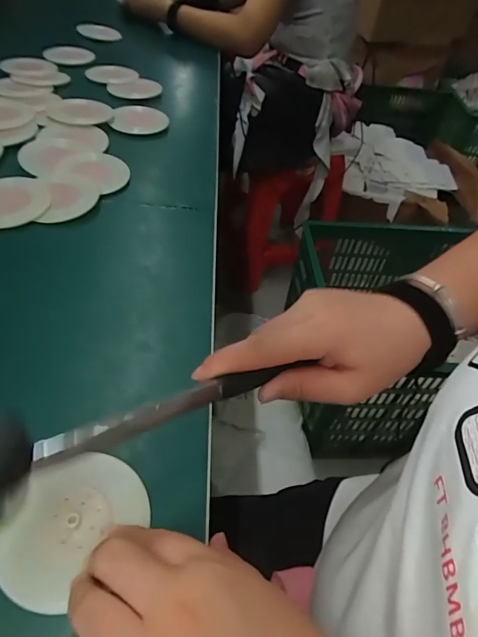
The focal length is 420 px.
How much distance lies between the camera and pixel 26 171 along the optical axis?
1.573 ft

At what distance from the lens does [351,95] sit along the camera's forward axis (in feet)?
3.427

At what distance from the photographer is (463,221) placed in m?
1.686

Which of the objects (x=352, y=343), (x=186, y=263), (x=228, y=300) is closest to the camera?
(x=352, y=343)

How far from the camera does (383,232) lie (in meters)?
1.097

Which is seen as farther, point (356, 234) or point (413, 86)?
point (413, 86)

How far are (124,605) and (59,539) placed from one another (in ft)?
0.272

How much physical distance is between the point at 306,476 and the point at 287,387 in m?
0.411

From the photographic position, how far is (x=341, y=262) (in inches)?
45.13

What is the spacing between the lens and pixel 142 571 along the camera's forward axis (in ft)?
0.621

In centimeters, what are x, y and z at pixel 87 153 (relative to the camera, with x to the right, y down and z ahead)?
(-18.9, -20.5, 52.1)

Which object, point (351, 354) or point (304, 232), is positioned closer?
point (351, 354)

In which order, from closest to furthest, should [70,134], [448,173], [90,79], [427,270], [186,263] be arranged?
[427,270], [186,263], [70,134], [90,79], [448,173]

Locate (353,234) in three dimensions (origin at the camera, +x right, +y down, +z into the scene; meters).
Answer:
(0.300, -0.219, 1.098)

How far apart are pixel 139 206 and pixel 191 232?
0.067 metres

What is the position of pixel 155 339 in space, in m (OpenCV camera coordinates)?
(-0.071, 0.018, 0.356)

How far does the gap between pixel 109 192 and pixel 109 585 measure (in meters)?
0.404

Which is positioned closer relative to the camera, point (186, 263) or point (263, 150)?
point (186, 263)

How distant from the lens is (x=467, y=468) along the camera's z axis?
0.549ft

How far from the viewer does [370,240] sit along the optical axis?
3.642 feet

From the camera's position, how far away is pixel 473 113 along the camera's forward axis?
1831 millimetres

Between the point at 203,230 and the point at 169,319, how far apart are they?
144 millimetres

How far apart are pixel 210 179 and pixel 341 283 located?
70.7cm
